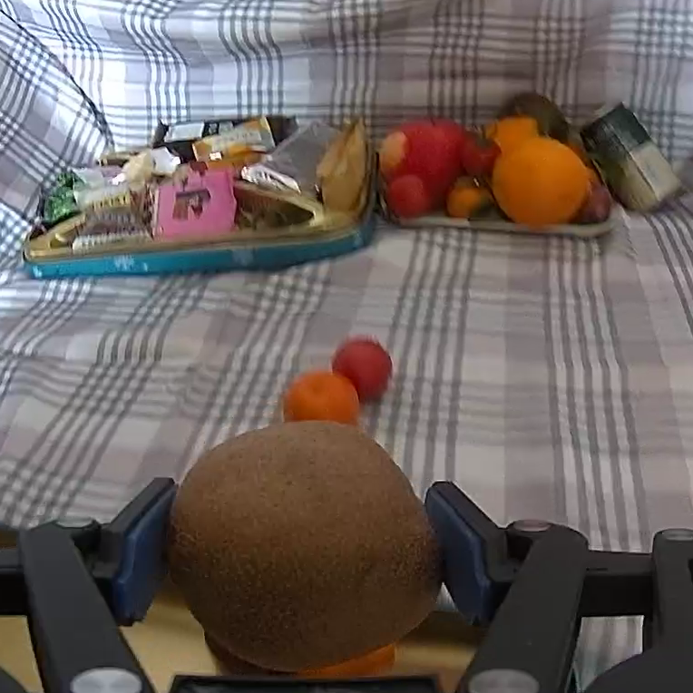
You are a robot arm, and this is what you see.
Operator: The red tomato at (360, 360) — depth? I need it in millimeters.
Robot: In this image, the depth of the red tomato at (360, 360) is roughly 372 millimeters.
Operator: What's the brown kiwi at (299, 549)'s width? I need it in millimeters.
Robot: The real width of the brown kiwi at (299, 549) is roughly 45 millimeters.
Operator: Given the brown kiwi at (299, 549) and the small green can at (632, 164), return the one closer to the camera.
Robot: Between the brown kiwi at (299, 549) and the small green can at (632, 164), the lens is nearest to the brown kiwi.
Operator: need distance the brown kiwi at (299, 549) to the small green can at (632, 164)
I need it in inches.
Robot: Straight-line distance, the brown kiwi at (299, 549) to the small green can at (632, 164): 21.1 inches.
